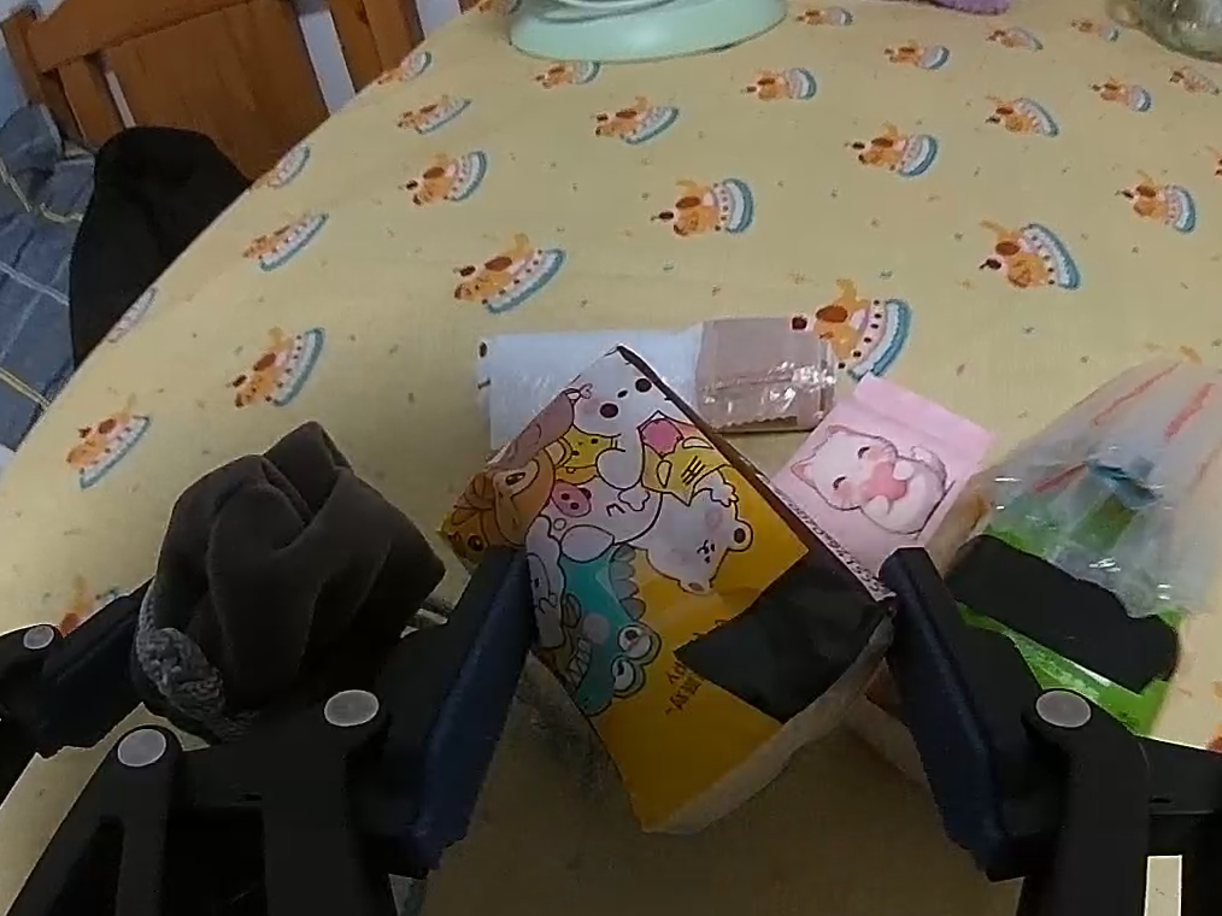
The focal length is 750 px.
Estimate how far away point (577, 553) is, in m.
0.11
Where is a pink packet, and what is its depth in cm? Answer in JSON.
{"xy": [889, 463], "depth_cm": 17.3}
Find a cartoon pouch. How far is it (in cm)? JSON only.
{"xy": [709, 638], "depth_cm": 10.0}
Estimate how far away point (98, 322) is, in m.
0.54
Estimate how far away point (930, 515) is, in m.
0.16
